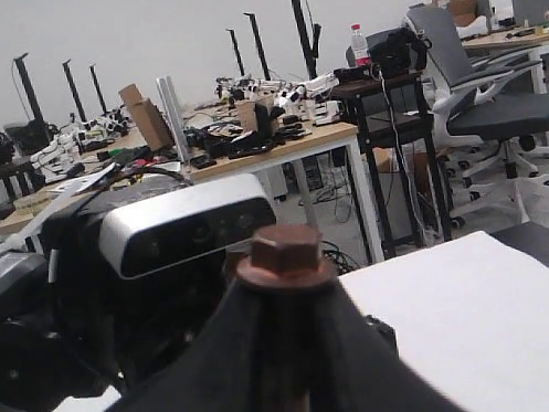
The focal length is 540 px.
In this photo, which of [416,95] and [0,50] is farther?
[0,50]

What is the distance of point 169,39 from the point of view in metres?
4.603

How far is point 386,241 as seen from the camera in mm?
2371

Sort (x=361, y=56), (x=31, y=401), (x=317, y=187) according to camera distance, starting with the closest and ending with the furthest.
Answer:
(x=31, y=401), (x=361, y=56), (x=317, y=187)

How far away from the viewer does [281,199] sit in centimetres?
383.2

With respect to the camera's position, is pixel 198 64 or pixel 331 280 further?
pixel 198 64

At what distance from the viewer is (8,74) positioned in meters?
4.479

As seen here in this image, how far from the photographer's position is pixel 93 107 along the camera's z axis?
4.639 metres

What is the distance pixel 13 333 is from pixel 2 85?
481.8 centimetres

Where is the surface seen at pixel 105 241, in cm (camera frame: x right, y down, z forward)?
(-7.0, 1.4, 22.6)

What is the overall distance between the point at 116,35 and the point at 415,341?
14.798 ft

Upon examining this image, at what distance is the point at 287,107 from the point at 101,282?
6.391ft

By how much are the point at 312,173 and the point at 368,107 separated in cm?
147.0

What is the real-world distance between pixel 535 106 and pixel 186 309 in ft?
8.950

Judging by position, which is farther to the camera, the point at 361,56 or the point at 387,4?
the point at 387,4

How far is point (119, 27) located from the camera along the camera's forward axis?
4522 mm

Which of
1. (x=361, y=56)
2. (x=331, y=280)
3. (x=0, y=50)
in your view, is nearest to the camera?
(x=331, y=280)

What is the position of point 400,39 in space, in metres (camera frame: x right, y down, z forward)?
(0.502, -0.664, 2.110)

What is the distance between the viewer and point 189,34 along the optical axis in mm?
4615

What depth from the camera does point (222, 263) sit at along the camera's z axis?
0.802 feet

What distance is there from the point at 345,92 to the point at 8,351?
191.9 cm

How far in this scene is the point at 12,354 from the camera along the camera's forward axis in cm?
29.4

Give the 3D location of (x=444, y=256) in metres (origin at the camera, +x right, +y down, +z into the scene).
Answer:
(0.237, 0.070, 0.759)
